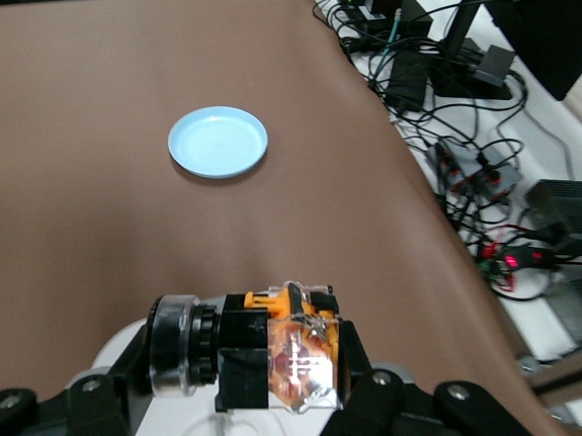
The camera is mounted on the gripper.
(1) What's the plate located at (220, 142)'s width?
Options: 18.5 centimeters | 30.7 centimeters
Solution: 18.5 centimeters
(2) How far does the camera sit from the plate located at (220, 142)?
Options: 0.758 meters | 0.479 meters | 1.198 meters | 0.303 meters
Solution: 0.758 meters
